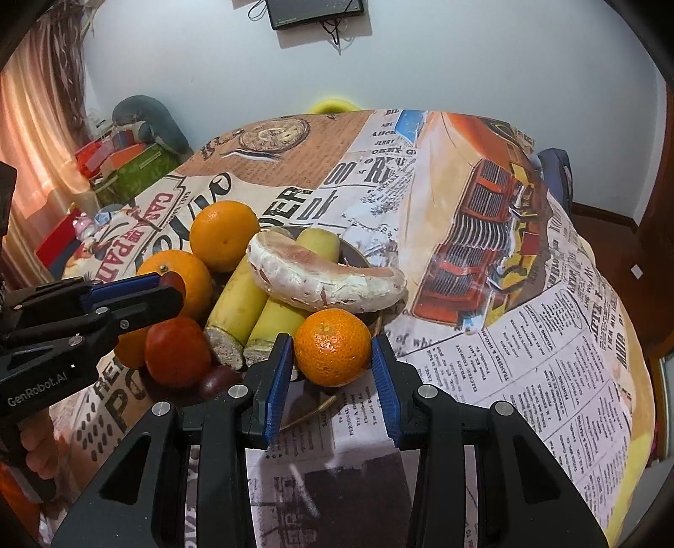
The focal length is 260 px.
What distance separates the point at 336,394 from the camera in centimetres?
12.8

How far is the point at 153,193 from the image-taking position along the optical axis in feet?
1.212

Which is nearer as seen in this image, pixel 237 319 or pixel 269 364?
pixel 269 364

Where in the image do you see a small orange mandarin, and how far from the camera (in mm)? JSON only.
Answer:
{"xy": [332, 345], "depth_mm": 107}

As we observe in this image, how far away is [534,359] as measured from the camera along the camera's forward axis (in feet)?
0.411

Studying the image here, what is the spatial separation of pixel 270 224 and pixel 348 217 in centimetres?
8.6

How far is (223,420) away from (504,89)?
136.3cm

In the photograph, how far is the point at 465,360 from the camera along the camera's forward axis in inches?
5.51

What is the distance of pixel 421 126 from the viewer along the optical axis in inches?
13.57

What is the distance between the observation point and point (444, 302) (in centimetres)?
17.1

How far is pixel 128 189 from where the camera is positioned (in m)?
1.027

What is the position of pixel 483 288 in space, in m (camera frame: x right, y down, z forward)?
(0.114, 0.007, 0.170)

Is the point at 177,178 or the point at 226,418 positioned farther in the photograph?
the point at 177,178

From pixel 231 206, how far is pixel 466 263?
199 millimetres

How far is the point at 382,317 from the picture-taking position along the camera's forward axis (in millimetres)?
161

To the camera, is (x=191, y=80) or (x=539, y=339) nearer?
(x=539, y=339)

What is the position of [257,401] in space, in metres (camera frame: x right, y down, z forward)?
(-0.023, 0.039, 0.074)

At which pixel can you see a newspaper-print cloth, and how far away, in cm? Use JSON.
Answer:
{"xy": [526, 358], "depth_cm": 12.8}

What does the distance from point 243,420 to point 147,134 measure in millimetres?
1649
